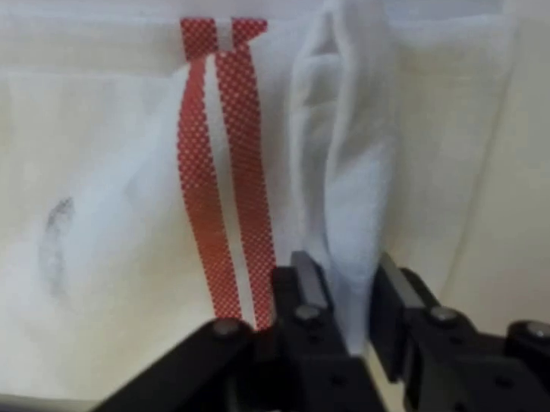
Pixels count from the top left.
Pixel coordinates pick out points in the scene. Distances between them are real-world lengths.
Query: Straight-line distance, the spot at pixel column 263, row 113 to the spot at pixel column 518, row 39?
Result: The segment joining the spot at pixel column 263, row 113 and the spot at pixel column 518, row 39 has a length of 77 millimeters.
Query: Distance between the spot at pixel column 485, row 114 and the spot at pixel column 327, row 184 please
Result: The actual distance between the spot at pixel column 485, row 114 and the spot at pixel column 327, row 184 is close to 64 millimeters.
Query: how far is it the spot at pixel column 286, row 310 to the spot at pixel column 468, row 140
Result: The direct distance between the spot at pixel column 286, row 310 and the spot at pixel column 468, row 140 works out to 95 millimeters.
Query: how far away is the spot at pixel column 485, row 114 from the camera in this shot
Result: The spot at pixel column 485, row 114 appears at a camera distance of 183 millimeters.
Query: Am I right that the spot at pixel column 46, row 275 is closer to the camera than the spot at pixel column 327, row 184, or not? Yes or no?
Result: no
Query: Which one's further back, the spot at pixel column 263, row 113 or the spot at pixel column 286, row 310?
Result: From the camera's viewpoint, the farther of the spot at pixel column 263, row 113 and the spot at pixel column 286, row 310 is the spot at pixel column 263, row 113.
